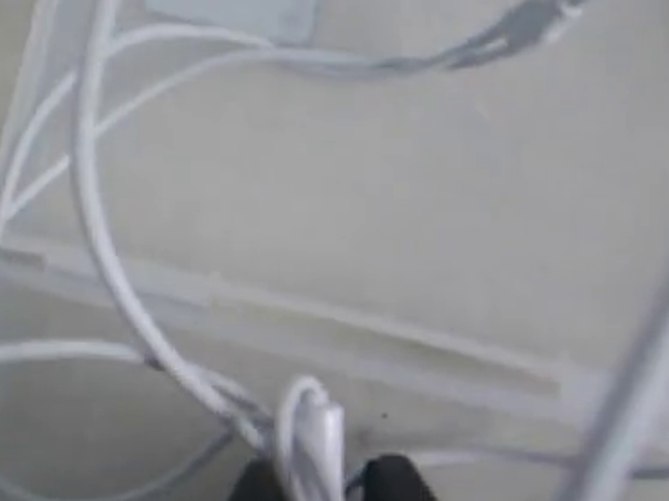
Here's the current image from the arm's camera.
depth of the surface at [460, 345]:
13.1 cm
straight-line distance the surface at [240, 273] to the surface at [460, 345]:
3.4 cm
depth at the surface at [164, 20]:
13.4 cm
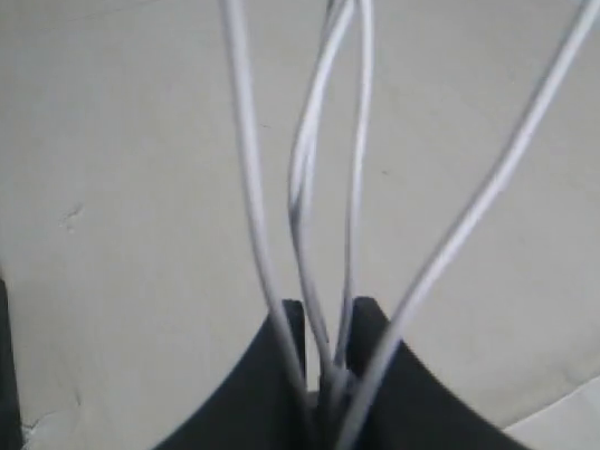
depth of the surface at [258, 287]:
47.2 cm
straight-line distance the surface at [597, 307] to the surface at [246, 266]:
29.4 cm
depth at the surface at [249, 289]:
47.2 cm
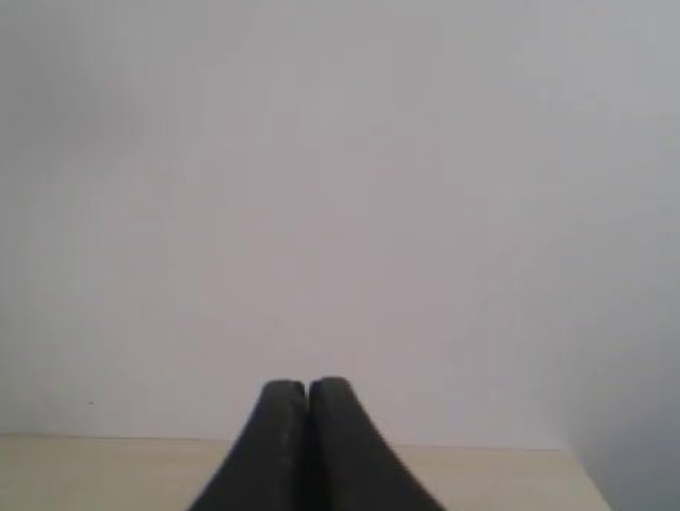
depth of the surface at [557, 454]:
86.3 cm
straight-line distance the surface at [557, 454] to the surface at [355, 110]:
46.6 cm
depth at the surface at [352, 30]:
63.5 cm
